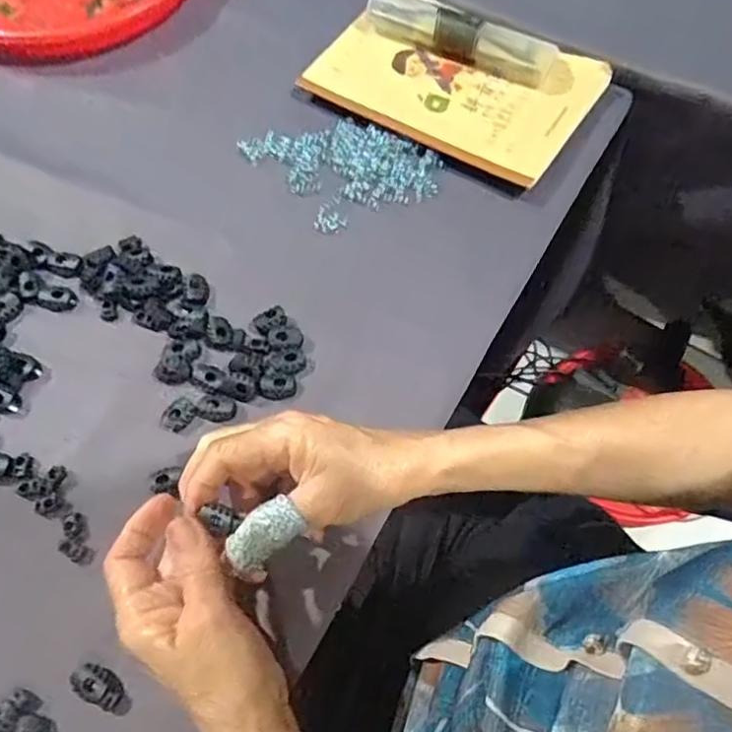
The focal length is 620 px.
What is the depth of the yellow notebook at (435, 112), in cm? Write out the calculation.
Endpoints: (346, 30), (576, 132)
True span ≈ 19.7 cm
Span in pixels = √((576 − 346)² + (132 − 30)²) = 252 px
Depth = focal length × true span ÷ span in pixels = 620 × 19.7 ÷ 252 = 48.5 cm
